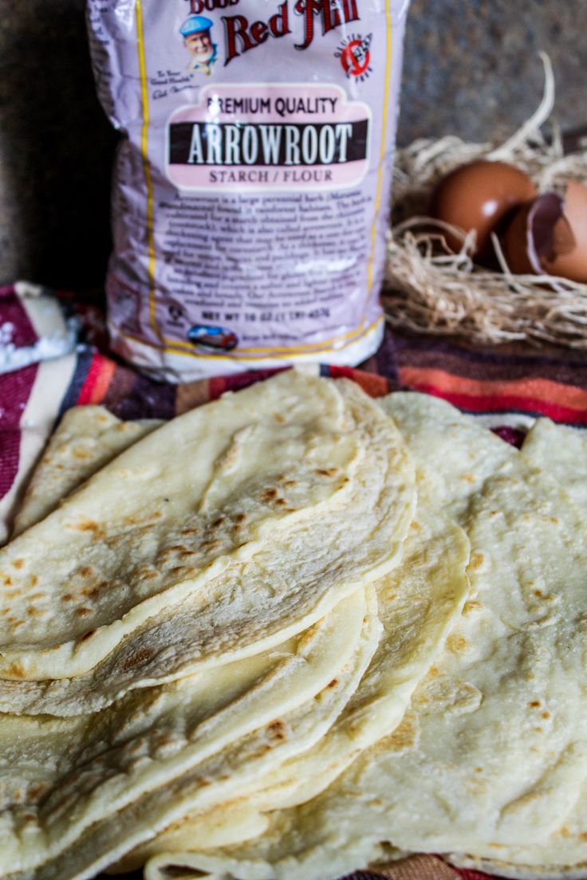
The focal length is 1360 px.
the brown egg at pixel (x=479, y=200) aperture needed = 5.0cm.
the brown egg at pixel (x=479, y=200) depth from viewpoint = 68.1cm.
